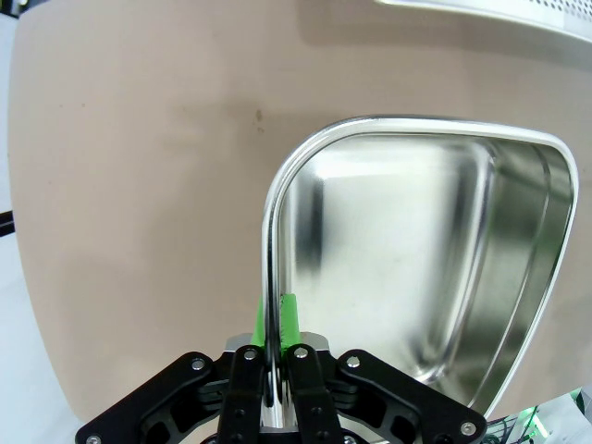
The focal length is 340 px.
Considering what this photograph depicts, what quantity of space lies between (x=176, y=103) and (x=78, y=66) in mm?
132

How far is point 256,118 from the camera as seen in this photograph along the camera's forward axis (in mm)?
300

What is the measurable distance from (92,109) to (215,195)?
165mm

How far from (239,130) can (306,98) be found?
0.07 meters

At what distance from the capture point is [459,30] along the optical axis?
0.911 ft

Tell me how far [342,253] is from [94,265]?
27.2 centimetres

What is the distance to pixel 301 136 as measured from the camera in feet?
1.00

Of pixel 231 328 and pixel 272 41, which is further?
pixel 231 328

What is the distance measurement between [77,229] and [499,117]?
478 millimetres

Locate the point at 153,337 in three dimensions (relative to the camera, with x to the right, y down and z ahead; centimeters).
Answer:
(-16.6, 12.9, 35.3)

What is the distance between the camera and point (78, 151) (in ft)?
0.99

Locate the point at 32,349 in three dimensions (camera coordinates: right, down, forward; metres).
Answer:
(-0.726, 0.337, 0.678)

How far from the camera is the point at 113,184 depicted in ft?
1.02

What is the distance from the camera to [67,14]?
0.26m

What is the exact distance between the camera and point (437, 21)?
0.28 meters

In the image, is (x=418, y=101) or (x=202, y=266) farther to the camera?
(x=202, y=266)

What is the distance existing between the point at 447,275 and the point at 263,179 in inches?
7.68

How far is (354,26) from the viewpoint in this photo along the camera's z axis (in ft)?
0.92

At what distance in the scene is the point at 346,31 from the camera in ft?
0.92

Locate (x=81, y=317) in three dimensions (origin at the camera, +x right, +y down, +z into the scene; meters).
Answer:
(-0.265, 0.113, 0.347)

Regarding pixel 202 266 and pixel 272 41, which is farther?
pixel 202 266
